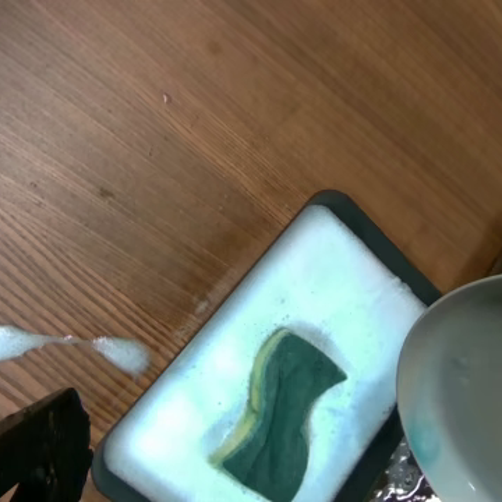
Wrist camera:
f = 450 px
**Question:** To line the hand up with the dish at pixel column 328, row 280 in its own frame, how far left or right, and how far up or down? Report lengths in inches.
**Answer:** 0.4 inches to the right, 4.8 inches down

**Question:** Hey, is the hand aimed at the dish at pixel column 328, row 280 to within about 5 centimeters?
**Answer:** no

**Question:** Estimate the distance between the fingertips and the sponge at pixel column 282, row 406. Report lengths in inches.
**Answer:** about 11.0 inches

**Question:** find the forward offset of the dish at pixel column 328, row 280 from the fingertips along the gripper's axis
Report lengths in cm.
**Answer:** about 26.8 centimeters

